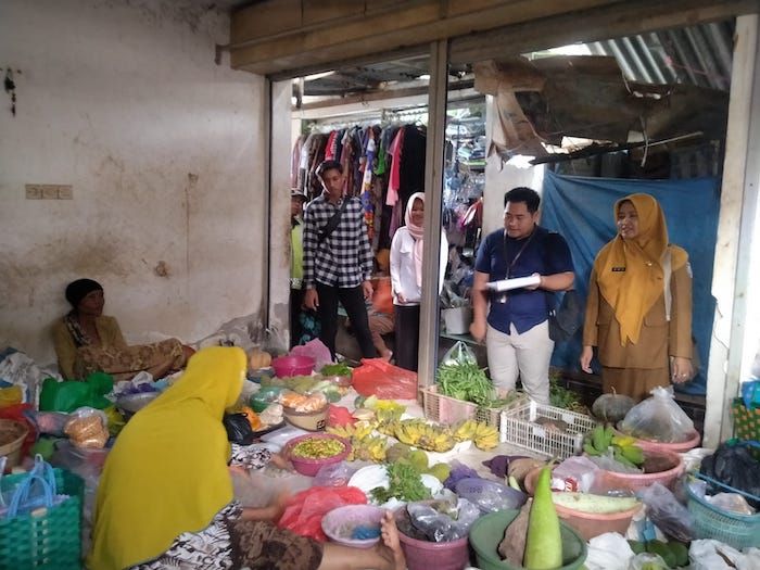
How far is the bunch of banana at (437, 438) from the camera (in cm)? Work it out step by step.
Opposite edges: (418, 441), (456, 441)
Physical size ≈ 23.3 cm
Size in the image = 456 − 418 = 38 px
Focal length ≈ 630 px
Distance = focal length × physical size / size in the image = 630 × 23.3 / 38 = 386.3 cm
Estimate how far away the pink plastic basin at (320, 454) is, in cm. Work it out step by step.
Opposite edges: (282, 455), (348, 454)
Physical size ≈ 36.8 cm
Size in the image = √((348 − 282)² + (455 − 454)²) = 66 px
Distance = focal length × physical size / size in the image = 630 × 36.8 / 66 = 351.3 cm
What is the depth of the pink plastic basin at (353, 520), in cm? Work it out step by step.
Opposite edges: (321, 524), (380, 524)
Physical size ≈ 26.7 cm
Size in the image = 380 − 321 = 59 px
Distance = focal length × physical size / size in the image = 630 × 26.7 / 59 = 285.1 cm
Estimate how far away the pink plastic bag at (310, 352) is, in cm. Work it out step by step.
Opposite edges: (299, 345), (331, 364)
Physical size ≈ 32.8 cm
Size in the image = √((331 − 299)² + (364 − 345)²) = 37 px
Distance = focal length × physical size / size in the image = 630 × 32.8 / 37 = 558.5 cm
